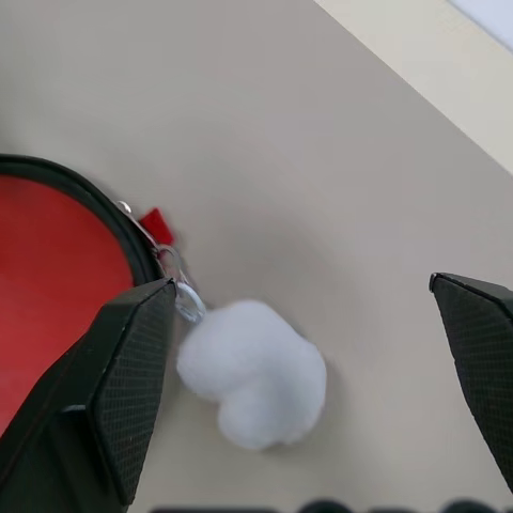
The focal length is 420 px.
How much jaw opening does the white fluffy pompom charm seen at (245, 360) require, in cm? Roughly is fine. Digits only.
7
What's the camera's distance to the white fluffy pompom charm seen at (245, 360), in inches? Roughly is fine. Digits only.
8
